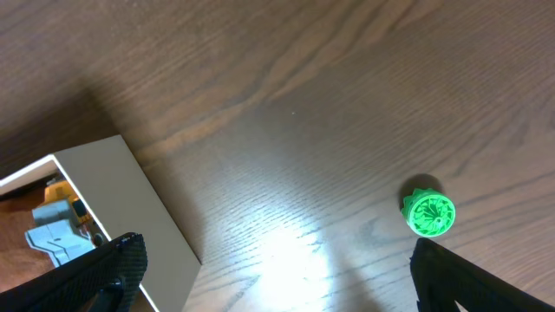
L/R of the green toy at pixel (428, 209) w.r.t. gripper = right
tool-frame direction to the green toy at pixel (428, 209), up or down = down
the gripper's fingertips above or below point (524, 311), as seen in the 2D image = above
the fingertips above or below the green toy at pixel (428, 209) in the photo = below
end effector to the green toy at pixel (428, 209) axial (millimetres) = 184
